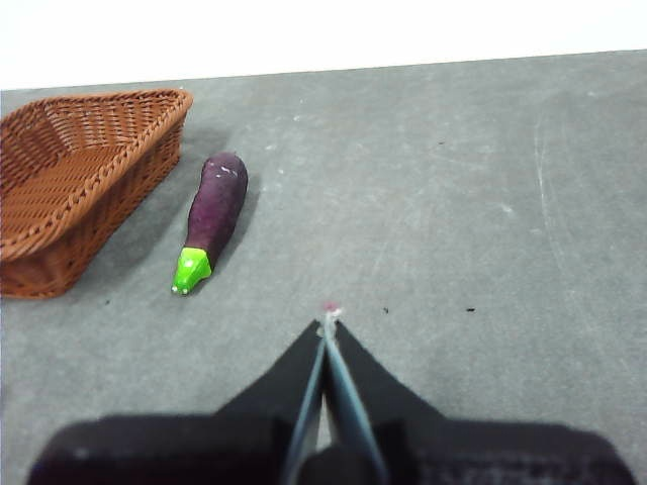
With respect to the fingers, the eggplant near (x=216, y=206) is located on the left.
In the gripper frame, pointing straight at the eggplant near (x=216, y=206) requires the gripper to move down.
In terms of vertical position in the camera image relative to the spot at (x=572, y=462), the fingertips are further up.
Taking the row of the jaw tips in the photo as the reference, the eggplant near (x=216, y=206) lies above it.
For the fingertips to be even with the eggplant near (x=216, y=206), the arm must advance 22 centimeters.
